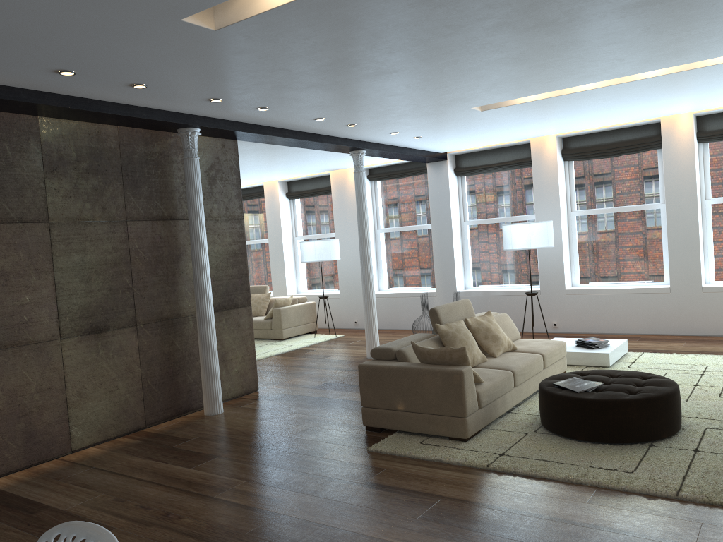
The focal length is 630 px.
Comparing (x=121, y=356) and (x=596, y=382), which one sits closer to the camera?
(x=596, y=382)

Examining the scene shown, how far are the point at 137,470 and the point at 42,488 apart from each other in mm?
662

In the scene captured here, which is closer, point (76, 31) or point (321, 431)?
point (76, 31)

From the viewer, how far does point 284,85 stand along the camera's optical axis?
17.3 feet

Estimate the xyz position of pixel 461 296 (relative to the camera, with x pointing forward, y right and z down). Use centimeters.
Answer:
(1055, 168, 43)

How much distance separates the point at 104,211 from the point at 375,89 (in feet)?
8.93

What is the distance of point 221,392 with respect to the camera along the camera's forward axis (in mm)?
6442

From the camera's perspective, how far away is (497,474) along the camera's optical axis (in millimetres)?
4212

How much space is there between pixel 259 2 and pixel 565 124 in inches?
230

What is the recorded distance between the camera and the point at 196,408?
21.5 ft

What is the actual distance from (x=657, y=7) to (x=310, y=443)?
13.4 ft

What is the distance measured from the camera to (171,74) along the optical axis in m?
4.71

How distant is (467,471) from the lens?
14.2 ft

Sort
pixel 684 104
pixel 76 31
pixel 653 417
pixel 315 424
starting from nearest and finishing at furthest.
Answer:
pixel 76 31 → pixel 653 417 → pixel 315 424 → pixel 684 104

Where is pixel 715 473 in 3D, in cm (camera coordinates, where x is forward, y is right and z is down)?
(389, 220, 126)

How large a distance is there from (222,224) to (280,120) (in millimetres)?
1312

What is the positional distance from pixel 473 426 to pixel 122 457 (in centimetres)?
290

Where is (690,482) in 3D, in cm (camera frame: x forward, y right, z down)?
(380, 200, 128)

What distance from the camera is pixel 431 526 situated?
11.6ft

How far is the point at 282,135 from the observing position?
282 inches

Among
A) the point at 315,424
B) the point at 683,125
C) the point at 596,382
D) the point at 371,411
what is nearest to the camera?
the point at 596,382

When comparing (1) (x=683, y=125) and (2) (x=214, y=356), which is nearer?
(2) (x=214, y=356)

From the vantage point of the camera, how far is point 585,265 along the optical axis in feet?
31.7
